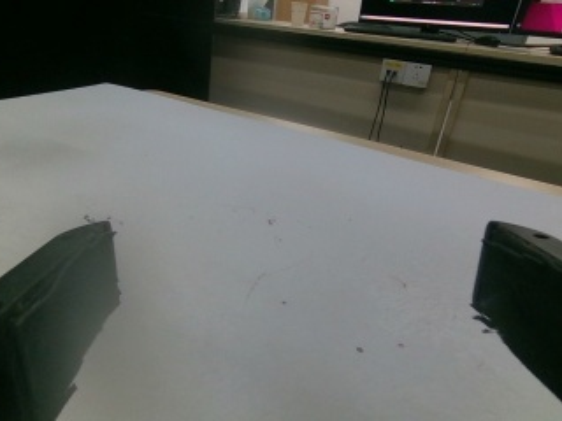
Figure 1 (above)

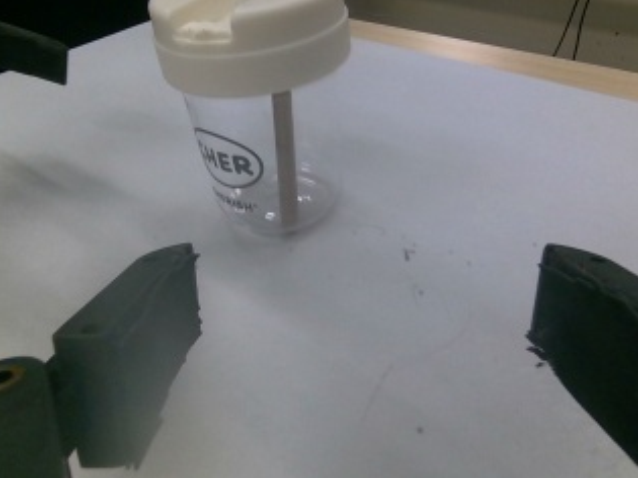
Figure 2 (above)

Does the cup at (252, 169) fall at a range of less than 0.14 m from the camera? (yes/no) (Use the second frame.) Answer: No.
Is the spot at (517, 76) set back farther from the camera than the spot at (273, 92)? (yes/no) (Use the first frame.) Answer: No.
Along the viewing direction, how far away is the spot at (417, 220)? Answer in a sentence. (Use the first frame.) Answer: That's 0.31 m.
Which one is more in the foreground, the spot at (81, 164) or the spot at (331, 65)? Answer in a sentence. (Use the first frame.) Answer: The nearer one is the spot at (81, 164).
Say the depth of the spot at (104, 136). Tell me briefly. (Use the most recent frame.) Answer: 0.33 m from the camera.
